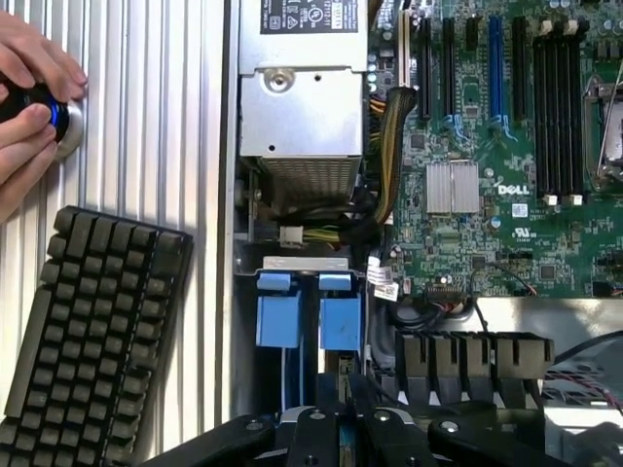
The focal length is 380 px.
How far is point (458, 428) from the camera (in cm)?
9.0
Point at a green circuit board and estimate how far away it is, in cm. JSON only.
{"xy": [440, 247], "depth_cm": 32.7}
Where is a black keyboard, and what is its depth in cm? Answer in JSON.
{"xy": [98, 340], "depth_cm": 33.1}
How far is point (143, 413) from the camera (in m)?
0.34
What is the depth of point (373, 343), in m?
0.34
